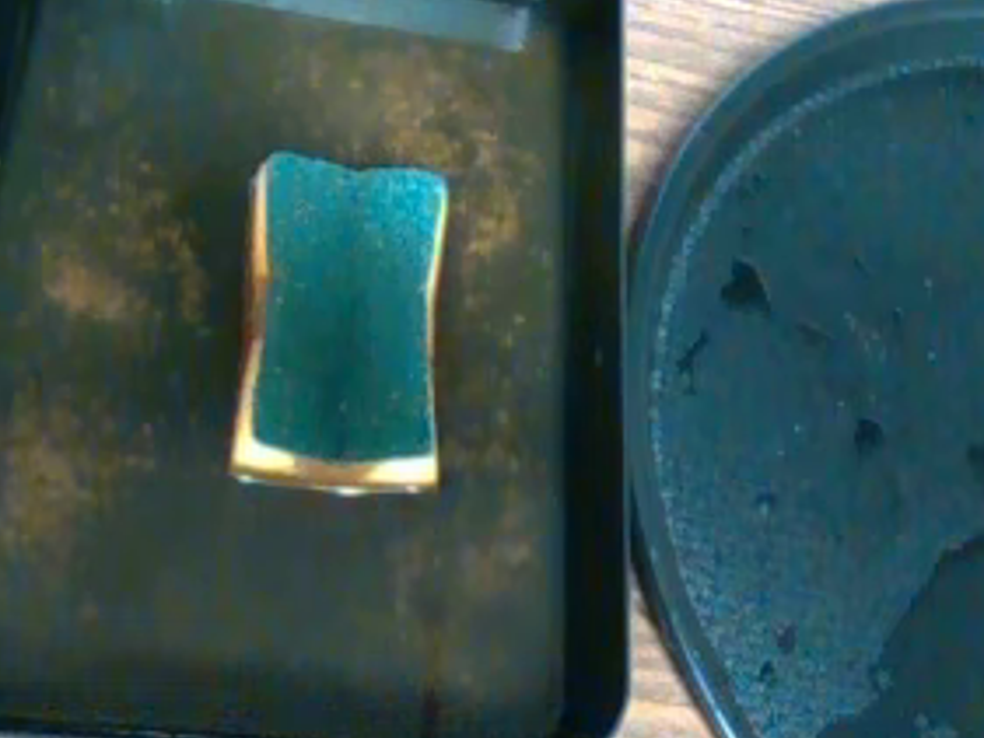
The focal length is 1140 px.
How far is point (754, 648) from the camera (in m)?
0.326
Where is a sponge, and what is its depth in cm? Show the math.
Position in the image: (344, 232)
Opposite edges: (332, 491), (357, 174)
Span in pixels = √((357 − 332)² + (491 − 174)²) = 318 px
Physical span ≈ 9.0 cm
Distance = focal length × physical span / span in pixels = 1140 × 9.0 / 318 = 32.3 cm
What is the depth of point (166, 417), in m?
0.313
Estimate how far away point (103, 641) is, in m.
0.288
